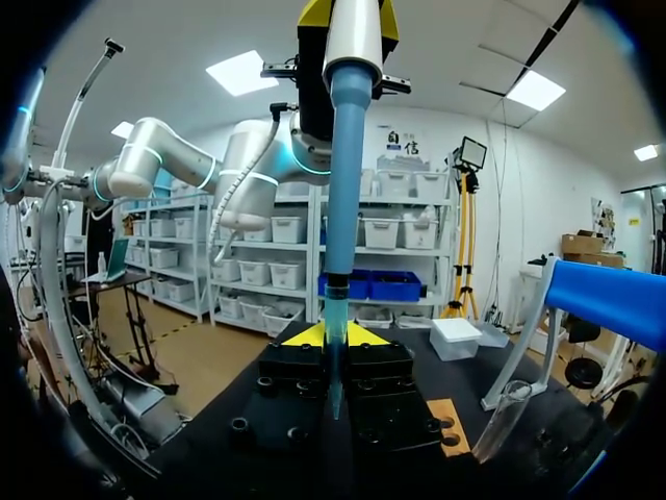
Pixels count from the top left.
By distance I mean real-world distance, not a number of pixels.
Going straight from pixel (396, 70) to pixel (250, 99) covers one hundred sixty-nine centimetres.
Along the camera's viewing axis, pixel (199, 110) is two hundred nine centimetres out.
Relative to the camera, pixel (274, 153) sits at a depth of thirty-one centimetres.
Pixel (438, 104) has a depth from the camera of two hundred one centimetres.
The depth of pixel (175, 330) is one hundred seventy-four centimetres.
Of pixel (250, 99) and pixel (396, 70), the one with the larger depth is pixel (250, 99).
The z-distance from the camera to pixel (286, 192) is one hundred ninety-one centimetres.
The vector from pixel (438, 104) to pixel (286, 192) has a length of two hundred three centimetres.
